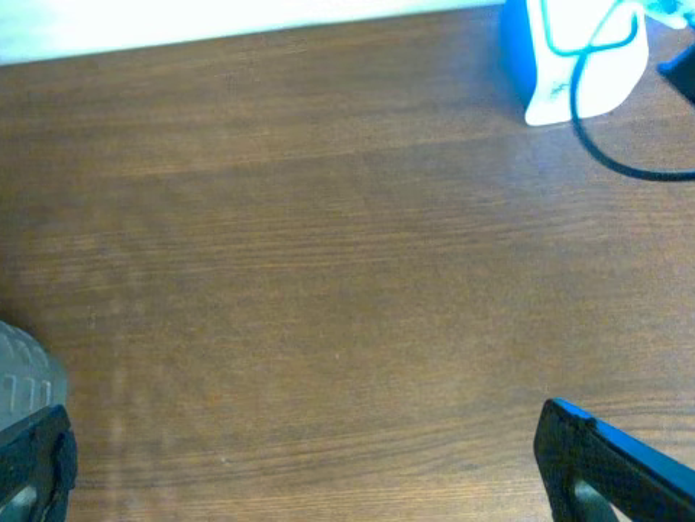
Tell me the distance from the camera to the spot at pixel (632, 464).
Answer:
0.072 meters.
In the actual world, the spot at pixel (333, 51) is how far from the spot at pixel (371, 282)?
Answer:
0.240 meters.
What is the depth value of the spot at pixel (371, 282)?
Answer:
0.404 meters.
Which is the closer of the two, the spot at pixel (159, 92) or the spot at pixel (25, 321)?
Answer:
The spot at pixel (25, 321).
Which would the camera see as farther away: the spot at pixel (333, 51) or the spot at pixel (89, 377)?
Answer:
The spot at pixel (333, 51).
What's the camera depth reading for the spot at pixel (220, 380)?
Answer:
0.377 meters.
